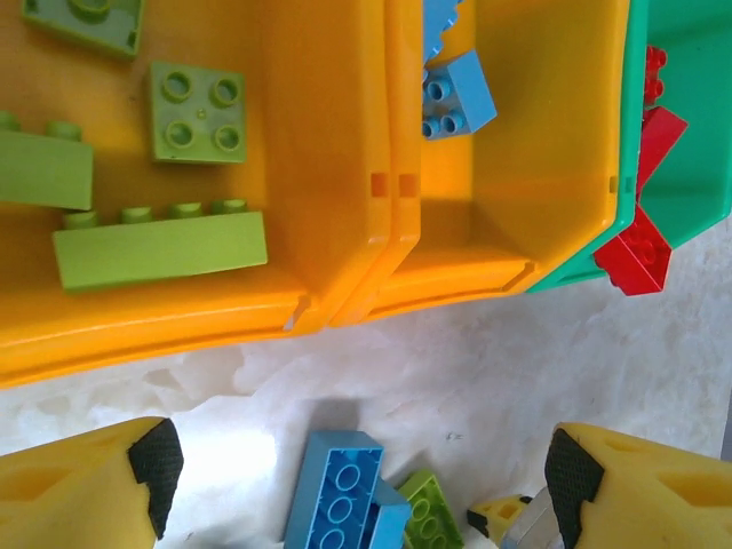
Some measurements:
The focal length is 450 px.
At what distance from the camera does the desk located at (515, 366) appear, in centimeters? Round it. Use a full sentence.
The depth of the desk located at (515, 366) is 30 centimeters.
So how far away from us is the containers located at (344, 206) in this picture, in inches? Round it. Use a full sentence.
The containers located at (344, 206) sits 5 inches from the camera.
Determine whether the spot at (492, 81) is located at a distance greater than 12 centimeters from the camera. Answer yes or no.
Yes.
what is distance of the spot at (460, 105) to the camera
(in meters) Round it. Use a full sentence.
Measured from the camera, the spot at (460, 105) is 0.20 meters away.
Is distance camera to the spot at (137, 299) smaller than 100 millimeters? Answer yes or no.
No.
